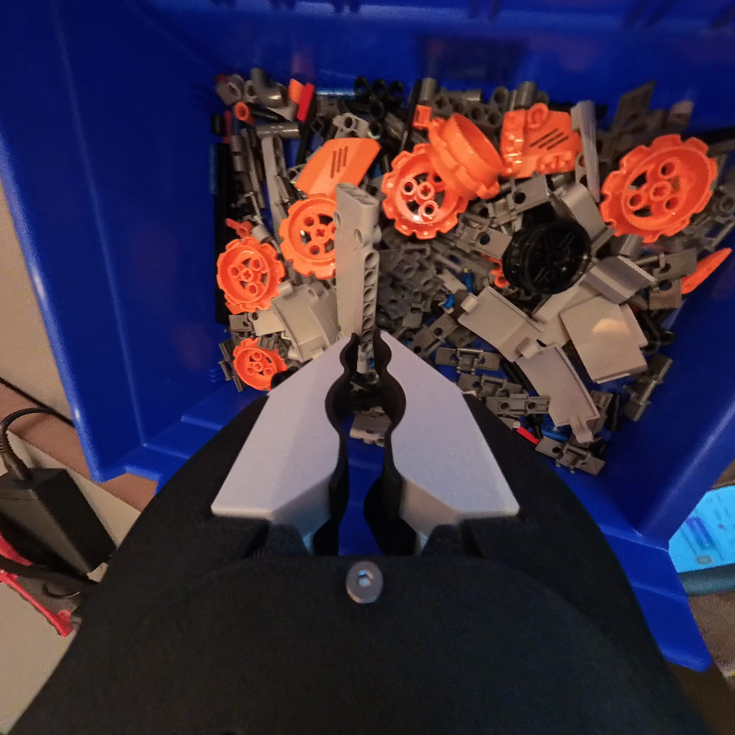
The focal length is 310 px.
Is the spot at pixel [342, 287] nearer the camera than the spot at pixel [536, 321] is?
yes
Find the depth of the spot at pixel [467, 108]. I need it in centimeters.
From the viewpoint of this photo, the spot at pixel [467, 108] is 13.4 centimeters away.
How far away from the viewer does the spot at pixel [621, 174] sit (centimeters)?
The camera sees the spot at pixel [621, 174] at a depth of 13.4 centimeters.
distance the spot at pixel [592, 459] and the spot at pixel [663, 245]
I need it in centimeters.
The estimated distance from the spot at pixel [663, 245] to the spot at pixel [592, 459] is 12.4 centimeters.
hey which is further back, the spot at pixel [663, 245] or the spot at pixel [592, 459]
Seen from the camera, of the spot at pixel [663, 245] and the spot at pixel [592, 459] the further one is the spot at pixel [592, 459].
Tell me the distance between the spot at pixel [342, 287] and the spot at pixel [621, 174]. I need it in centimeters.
Going straight from the spot at pixel [342, 287] to the spot at pixel [621, 174] covers 13.1 centimeters.
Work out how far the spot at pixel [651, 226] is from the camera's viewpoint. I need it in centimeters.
The camera is separated from the spot at pixel [651, 226] by 13.7 centimeters.
